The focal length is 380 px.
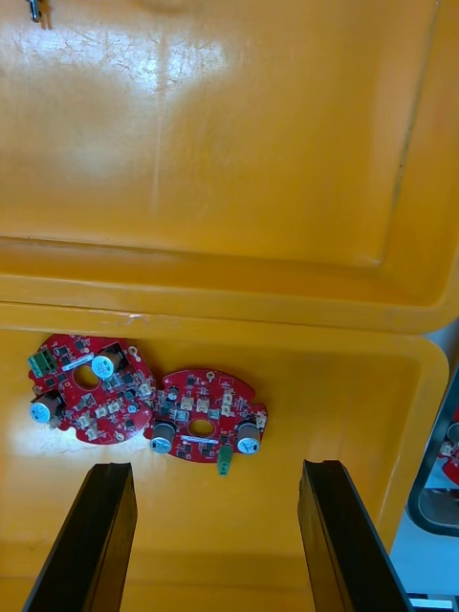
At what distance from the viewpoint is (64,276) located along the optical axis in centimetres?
18.8

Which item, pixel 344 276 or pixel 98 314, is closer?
pixel 98 314

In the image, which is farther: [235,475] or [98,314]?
[235,475]

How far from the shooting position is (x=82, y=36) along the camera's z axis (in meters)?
0.209

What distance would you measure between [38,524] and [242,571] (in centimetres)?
18.0

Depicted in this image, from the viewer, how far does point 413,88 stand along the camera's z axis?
221mm

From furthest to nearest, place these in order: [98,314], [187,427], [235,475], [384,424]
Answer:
[235,475] → [187,427] → [384,424] → [98,314]

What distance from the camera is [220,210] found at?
9.44 inches

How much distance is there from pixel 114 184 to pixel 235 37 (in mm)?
110

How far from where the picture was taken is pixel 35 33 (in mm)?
208

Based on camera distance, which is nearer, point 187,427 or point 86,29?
point 86,29

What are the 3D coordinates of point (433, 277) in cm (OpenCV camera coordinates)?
(11.4, -1.0, 20.0)

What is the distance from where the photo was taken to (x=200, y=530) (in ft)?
1.054

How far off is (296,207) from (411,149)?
7.7 cm

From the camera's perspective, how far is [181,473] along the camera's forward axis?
302 mm

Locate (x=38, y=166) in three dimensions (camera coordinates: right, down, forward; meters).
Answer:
(-0.112, -0.080, 0.229)

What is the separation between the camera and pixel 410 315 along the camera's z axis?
193 mm

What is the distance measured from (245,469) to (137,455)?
87mm

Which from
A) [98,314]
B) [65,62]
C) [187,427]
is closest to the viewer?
[98,314]

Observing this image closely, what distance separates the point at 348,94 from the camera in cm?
22.1

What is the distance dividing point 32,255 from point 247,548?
0.302 meters

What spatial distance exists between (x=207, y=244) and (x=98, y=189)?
0.252 feet

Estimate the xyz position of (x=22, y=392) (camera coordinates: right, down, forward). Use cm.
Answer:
(-14.6, 7.1, 27.5)
